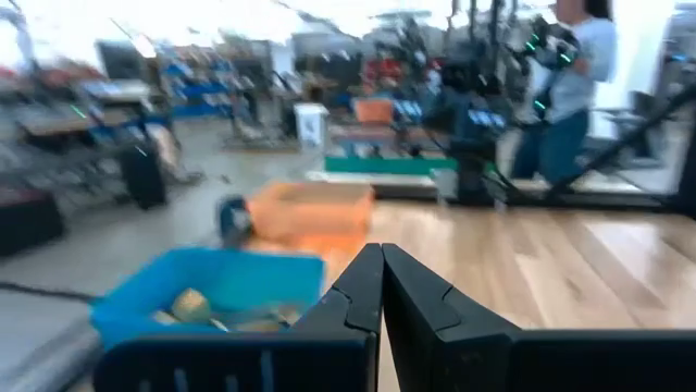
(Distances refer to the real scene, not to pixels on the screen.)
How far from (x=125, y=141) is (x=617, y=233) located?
4.092 metres

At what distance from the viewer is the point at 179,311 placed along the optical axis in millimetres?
378

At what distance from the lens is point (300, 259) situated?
1.263ft

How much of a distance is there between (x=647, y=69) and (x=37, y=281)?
5.042 m

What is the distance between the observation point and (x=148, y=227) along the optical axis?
2.836m

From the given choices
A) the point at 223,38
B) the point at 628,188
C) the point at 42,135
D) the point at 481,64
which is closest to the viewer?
the point at 481,64

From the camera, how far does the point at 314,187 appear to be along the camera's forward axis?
654mm

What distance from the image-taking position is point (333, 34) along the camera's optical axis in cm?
457.3

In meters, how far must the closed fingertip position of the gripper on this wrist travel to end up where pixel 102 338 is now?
0.305

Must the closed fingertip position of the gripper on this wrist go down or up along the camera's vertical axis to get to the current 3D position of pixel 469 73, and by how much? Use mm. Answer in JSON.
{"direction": "up", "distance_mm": 202}

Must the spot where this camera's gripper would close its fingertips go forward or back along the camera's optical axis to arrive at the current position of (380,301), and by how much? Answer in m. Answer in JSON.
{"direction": "back", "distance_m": 0.042}

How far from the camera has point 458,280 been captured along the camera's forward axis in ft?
1.450

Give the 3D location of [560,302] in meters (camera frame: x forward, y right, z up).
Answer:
(0.394, 0.237, -0.116)

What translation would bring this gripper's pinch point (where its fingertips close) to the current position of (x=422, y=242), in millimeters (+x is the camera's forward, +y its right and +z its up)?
(439, 102, -48)

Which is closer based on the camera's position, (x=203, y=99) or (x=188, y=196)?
(x=188, y=196)

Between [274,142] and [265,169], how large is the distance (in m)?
0.976

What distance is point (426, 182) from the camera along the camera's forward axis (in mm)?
807

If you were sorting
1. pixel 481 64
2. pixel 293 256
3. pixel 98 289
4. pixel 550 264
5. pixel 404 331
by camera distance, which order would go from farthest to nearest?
pixel 98 289 → pixel 481 64 → pixel 550 264 → pixel 293 256 → pixel 404 331

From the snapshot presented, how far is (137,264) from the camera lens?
2266 mm

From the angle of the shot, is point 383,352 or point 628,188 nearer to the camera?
point 383,352

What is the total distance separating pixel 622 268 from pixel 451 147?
33.1 cm

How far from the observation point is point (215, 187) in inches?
150.99

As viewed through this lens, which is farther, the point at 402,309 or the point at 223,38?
the point at 223,38

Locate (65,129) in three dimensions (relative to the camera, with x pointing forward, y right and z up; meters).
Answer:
(2.918, -2.381, 0.587)

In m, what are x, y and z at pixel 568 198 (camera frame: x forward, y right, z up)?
(0.661, 0.411, 0.001)

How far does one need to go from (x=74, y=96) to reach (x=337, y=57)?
9.645 ft

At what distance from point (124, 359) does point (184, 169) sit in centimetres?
470.2
